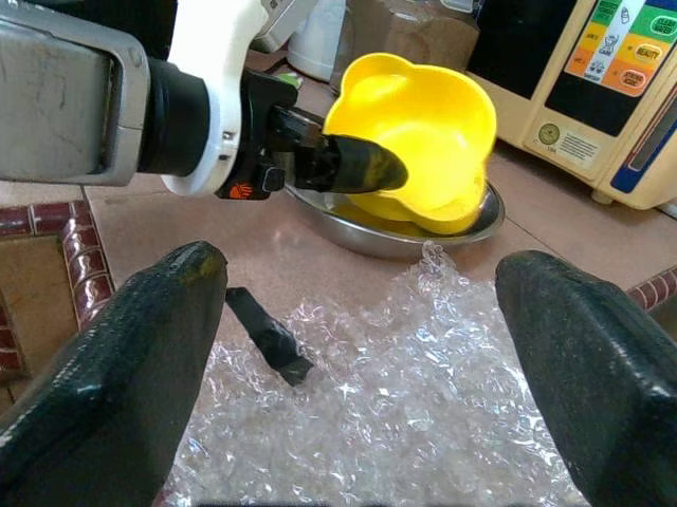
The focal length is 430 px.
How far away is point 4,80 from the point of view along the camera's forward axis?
0.122m

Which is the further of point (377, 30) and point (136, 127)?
point (377, 30)

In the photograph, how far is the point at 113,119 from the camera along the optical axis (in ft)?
0.488

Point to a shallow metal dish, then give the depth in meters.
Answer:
(371,236), 0.237 meters

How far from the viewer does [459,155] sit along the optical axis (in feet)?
0.916

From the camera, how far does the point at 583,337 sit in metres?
0.067

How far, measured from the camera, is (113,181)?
160mm

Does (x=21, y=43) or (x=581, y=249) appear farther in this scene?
(x=581, y=249)

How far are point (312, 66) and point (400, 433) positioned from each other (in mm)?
490

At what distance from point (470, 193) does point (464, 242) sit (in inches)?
1.19

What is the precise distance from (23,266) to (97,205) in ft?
0.165

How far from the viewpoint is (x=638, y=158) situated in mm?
347

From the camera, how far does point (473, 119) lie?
27.2 centimetres

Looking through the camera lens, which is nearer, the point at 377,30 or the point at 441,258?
the point at 441,258

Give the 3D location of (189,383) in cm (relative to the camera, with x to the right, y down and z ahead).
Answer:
(-2.7, 2.5, 7.7)

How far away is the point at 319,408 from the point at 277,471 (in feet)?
0.089

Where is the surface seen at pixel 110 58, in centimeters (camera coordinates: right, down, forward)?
(-7.7, -6.4, 14.2)

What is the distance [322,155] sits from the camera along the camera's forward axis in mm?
204
